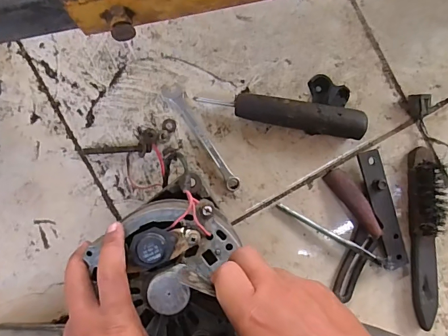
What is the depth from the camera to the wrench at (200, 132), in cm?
48.1
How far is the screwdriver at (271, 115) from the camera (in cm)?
48.3
